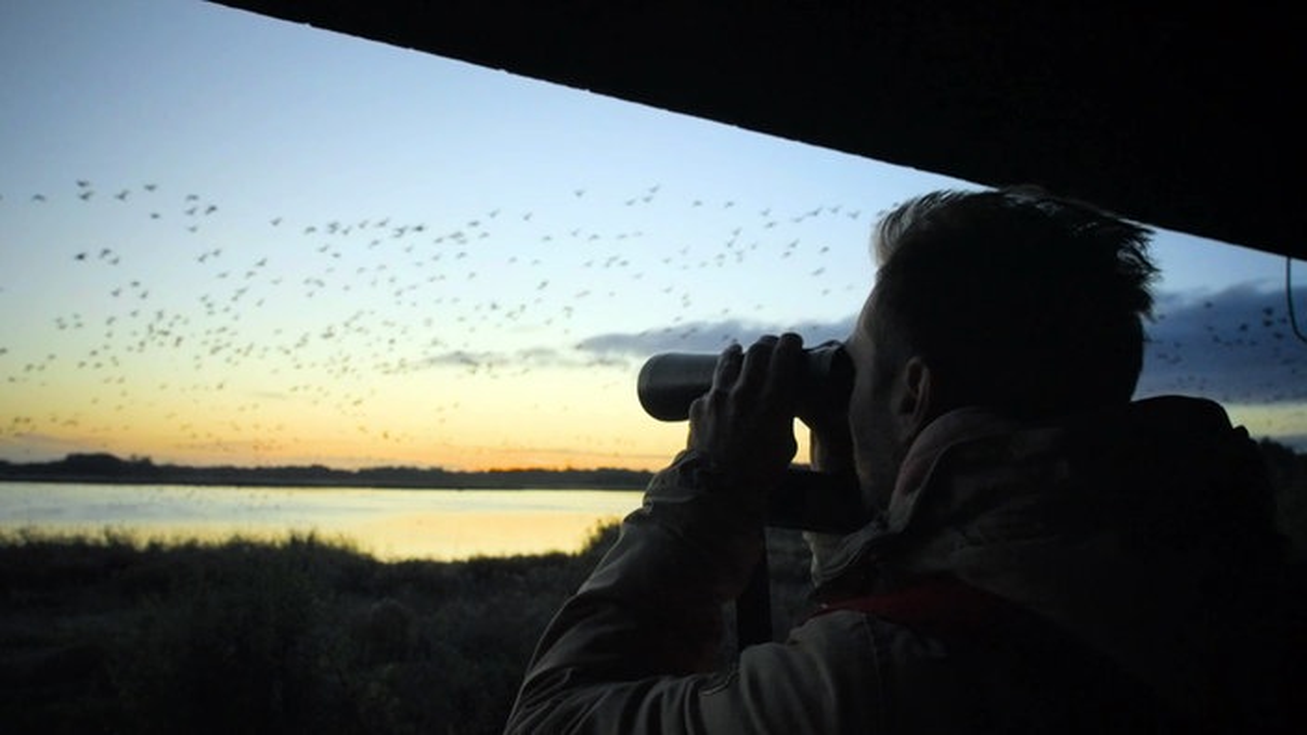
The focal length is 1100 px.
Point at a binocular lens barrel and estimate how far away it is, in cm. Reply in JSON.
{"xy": [698, 370], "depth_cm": 74.7}
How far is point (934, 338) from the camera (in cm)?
58.5
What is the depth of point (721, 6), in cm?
92.4
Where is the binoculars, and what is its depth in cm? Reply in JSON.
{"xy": [799, 485], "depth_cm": 67.1}
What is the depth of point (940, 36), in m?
1.01
